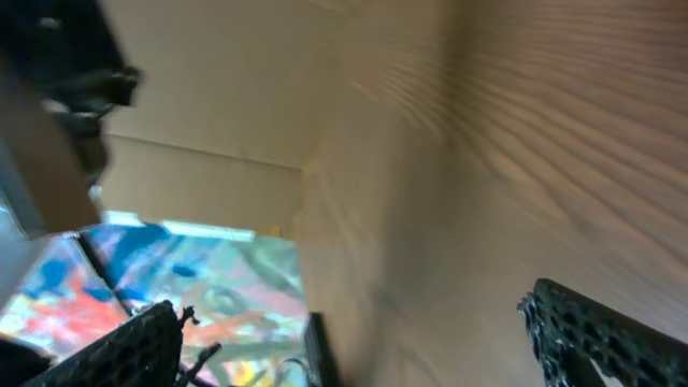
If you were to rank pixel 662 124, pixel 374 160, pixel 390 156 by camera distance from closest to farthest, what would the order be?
pixel 662 124, pixel 390 156, pixel 374 160

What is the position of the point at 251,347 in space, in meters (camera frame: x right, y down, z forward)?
(-0.294, 0.512, 1.140)

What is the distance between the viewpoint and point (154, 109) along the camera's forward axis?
764 mm

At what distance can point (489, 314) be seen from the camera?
26.9 centimetres

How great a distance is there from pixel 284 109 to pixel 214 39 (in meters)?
0.205

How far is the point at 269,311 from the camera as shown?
1090 millimetres

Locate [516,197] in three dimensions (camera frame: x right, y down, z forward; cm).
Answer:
(13.4, 0.4, 26.4)

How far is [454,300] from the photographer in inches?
12.20

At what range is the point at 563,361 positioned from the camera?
0.265ft

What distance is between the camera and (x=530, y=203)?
25.1cm

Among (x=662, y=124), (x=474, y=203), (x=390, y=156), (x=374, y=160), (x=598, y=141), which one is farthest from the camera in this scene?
(x=374, y=160)

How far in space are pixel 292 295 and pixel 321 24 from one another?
76.8cm

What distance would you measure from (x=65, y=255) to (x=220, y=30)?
679 mm

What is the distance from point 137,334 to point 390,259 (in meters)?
0.371

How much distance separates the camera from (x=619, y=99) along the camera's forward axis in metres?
0.204

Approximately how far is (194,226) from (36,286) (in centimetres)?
42.7

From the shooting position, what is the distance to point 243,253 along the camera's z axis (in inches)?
38.81

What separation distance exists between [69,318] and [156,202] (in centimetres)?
43.3

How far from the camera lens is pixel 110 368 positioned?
68 millimetres

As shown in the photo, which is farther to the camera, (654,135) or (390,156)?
(390,156)

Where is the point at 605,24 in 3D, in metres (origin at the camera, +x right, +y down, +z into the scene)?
(0.169, -0.107, 0.220)

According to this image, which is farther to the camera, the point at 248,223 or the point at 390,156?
the point at 248,223

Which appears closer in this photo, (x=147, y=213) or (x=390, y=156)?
(x=390, y=156)
